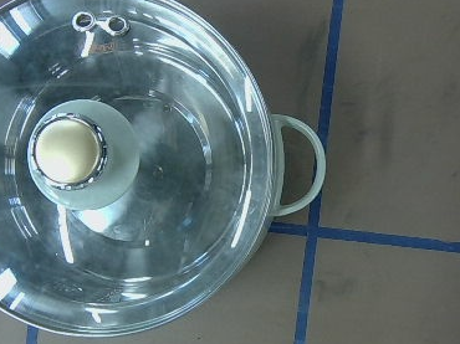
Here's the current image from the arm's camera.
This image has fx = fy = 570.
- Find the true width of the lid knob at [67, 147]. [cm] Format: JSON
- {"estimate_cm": 3.9}
